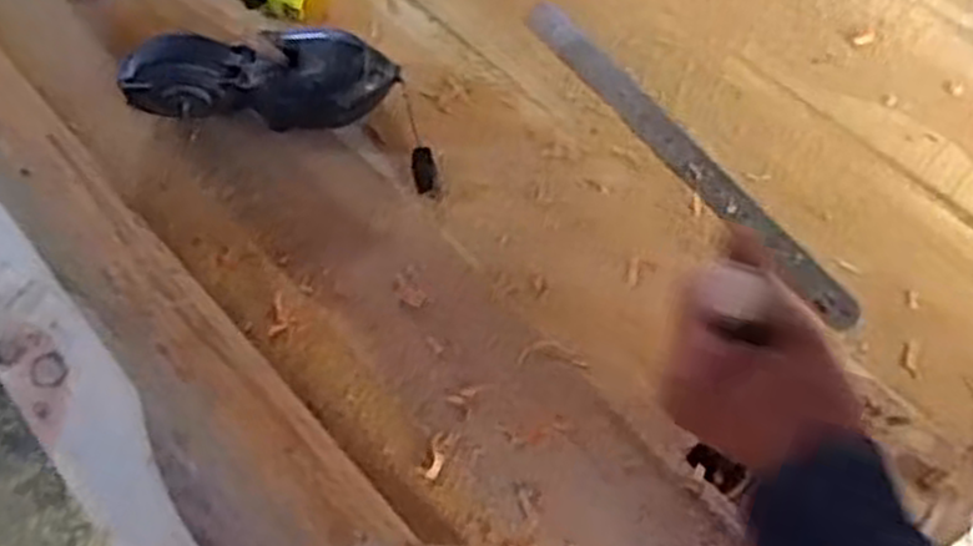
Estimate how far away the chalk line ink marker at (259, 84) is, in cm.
69.6
